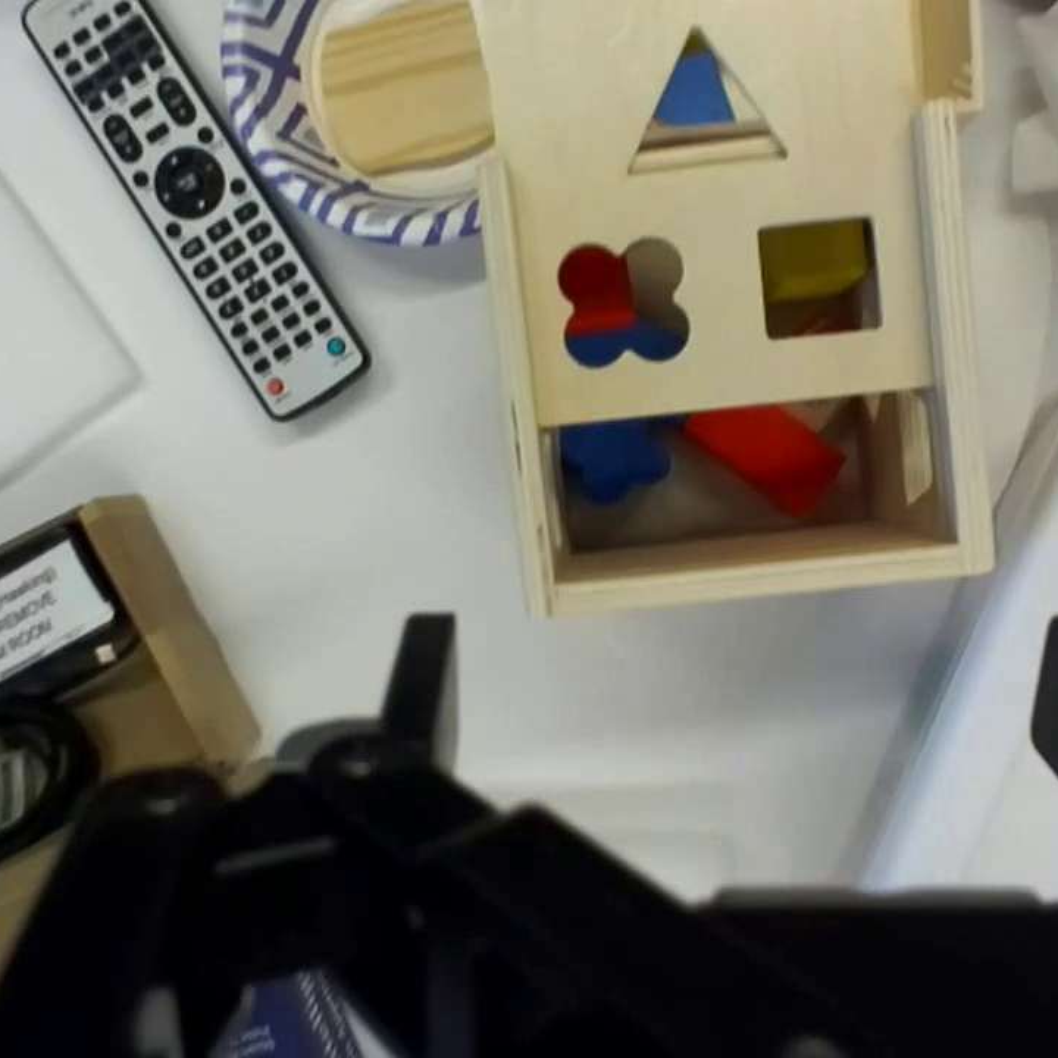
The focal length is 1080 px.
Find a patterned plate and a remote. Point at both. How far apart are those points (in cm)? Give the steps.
Patterned plate: pixel (334, 185), depth ~ 43.3 cm
Remote: pixel (152, 119), depth ~ 44.4 cm
Gap in the image plane ~ 8.3 cm
Depth gap = 44.4 - 43.3 = 1.1 cm
Total distance = sqrt(gap in the image plane**2 + depth gap**2) = sqrt(8.3**2 + 1.1**2) = 8.4 cm
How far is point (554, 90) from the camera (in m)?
0.301
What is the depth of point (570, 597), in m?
0.309
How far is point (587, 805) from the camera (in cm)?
46.9
